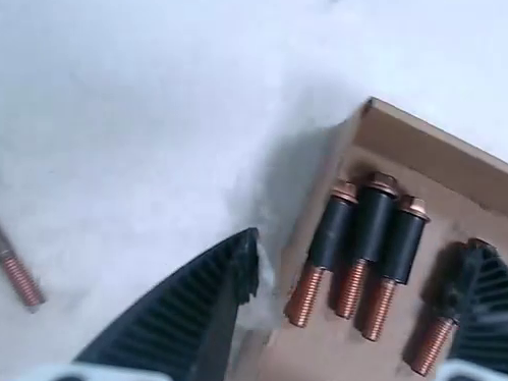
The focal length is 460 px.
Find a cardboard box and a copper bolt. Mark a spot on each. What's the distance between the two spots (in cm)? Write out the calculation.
Cardboard box: at (320, 366), depth ≈ 23.0 cm
Copper bolt: at (440, 329), depth ≈ 23.7 cm
Gap in the image plane ≈ 6.4 cm
Depth gap = 23.7 - 23.0 = 0.7 cm
Straight-line distance = √(gap in the image plane² + depth gap²) = √(6.4² + 0.7²) = 6.4 cm
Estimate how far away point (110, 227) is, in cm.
22.2
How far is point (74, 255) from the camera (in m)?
0.217
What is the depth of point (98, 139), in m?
0.227
